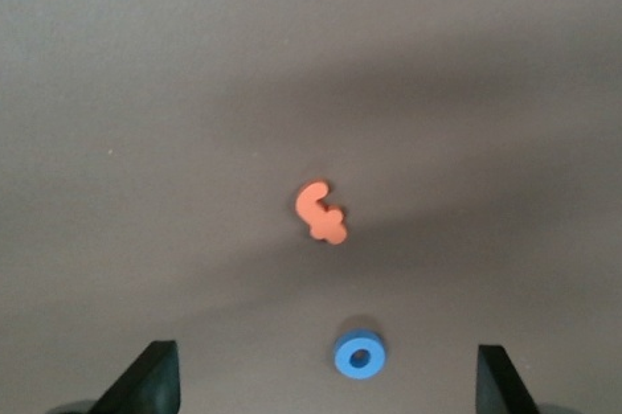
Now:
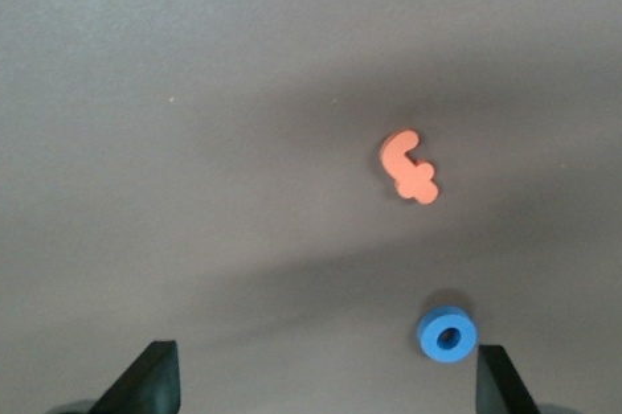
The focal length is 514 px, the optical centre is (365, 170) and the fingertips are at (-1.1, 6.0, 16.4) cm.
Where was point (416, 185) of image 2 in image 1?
[327, 229]
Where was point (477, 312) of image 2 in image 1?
[387, 335]
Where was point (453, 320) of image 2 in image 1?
[364, 342]
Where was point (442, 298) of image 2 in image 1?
[355, 323]
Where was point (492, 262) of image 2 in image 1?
[400, 292]
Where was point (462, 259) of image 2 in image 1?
[372, 290]
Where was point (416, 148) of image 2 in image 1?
[327, 196]
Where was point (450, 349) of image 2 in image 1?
[361, 368]
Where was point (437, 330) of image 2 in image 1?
[349, 350]
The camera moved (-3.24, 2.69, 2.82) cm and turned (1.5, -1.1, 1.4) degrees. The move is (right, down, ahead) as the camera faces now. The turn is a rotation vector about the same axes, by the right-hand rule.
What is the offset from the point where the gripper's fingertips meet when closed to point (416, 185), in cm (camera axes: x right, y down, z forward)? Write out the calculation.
Match in image 1: (327, 229)
Lens distortion: small
Without the rotation = (327, 229) rotated by (-1.5, 1.1, -1.4) degrees = (338, 243)
Shift in x = 338 - 416 = -78 px
Pixels from centre = 338 - 365 = -27 px
Depth = (focal length × move right - pixels from centre × move ahead) / shift = (514 × (-3.24) - (-27) × 2.82) / (-78) = (-1665.36 - (-76.14)) / (-78) = -1589.22 / (-78) = 20.4 cm
Right of the camera = (x - centre x) × depth / focal length = (416 - 365) × 20.4 / 514 = 2.0 cm
Down from the camera = (y - centre y) × depth / focal length = (185 - 170) × 20.4 / 514 = 0.6 cm
Offset = (right, down, depth) - fingertips = (2.0, 0.6, 20.4) - (-1.1, 6.0, 16.4) = (3.1, -5.4, 4.0) cm
Would the fingertips close on that exact spot? no
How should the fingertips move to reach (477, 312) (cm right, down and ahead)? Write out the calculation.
Match in image 1: (387, 335)
Lens distortion: small
Without the rotation = (387, 335) rotated by (-1.5, 1.1, -1.4) degrees = (401, 349)
Shift in x = 401 - 477 = -76 px
Pixels from centre = 401 - 365 = 36 px
Depth = (focal length × move right - pixels from centre × move ahead) / shift = (514 × (-3.24) - 36 × 2.82) / (-76) = (-1665.36 - 101.52) / (-76) = -1766.88 / (-76) = 23.2 cm
Right of the camera = (x - centre x) × depth / focal length = (477 - 365) × 23.2 / 514 = 5.1 cm
Down from the camera = (y - centre y) × depth / focal length = (312 - 170) × 23.2 / 514 = 6.4 cm
Offset = (right, down, depth) - fingertips = (5.1, 6.4, 23.2) - (-1.1, 6.0, 16.4) = (6.2, 0.4, 6.8) cm
Would the fingertips close on that exact spot? no
